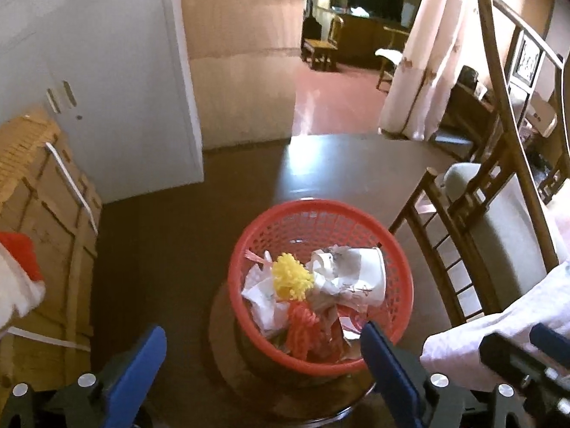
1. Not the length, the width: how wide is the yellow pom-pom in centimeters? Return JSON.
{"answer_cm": 5.0}
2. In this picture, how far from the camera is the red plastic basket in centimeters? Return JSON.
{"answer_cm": 34.2}
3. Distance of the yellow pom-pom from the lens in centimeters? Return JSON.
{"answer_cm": 28.9}
